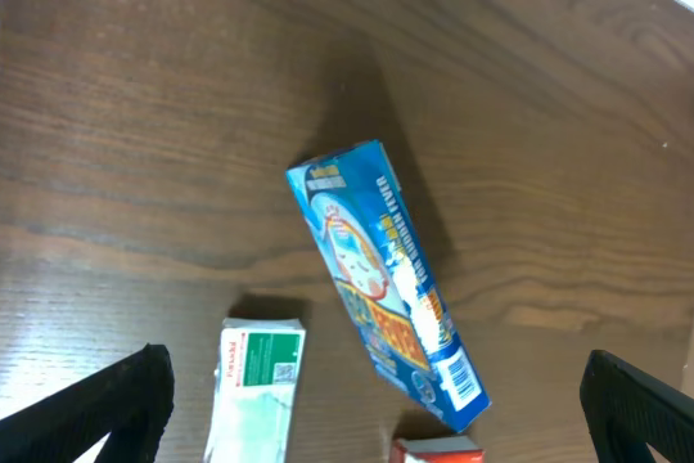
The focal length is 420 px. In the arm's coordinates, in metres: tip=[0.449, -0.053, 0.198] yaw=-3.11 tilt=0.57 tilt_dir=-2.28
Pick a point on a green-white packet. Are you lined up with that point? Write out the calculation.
Green-white packet: at (260, 345)
Spot straight below the gripper: (257, 273)
Error right in the image ≈ -0.001 m
Error up in the image ≈ -0.043 m
Image right, in the arm's axes = (cos(yaw), sin(yaw)) = (cos(-3.11), sin(-3.11)) = (-1.000, -0.032)
Image up, in the arm's axes = (-sin(yaw), cos(yaw)) = (0.032, -1.000)
Move = error right · image right + error up · image up = -0.001 · (-1.000, -0.032) + (-0.043) · (0.032, -1.000) = (0.000, 0.043) m
New position = tip + move = (0.449, -0.053) + (0.000, 0.043) = (0.449, -0.010) m
Length of the move = √(0.000² + 0.043²) = 0.043 m
Lined up (within 0.02 m)? 0.043 ≥ 0.02, so no
